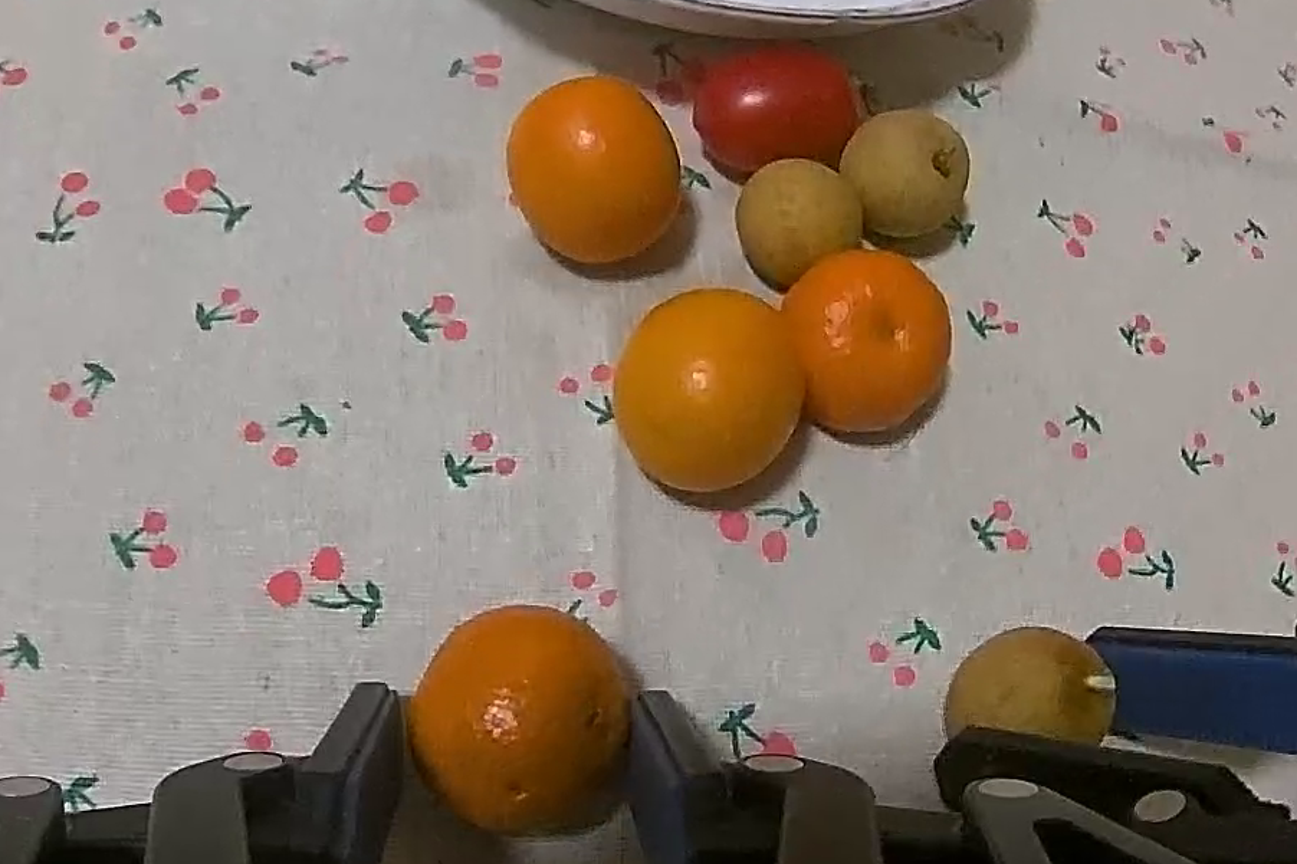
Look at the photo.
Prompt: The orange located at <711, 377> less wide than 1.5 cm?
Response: No.

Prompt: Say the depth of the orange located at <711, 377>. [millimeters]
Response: Roughly 175 mm.

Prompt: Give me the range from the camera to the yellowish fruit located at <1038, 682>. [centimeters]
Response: Roughly 16 cm.

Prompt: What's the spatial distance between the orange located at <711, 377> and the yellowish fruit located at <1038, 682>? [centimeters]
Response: Roughly 7 cm.

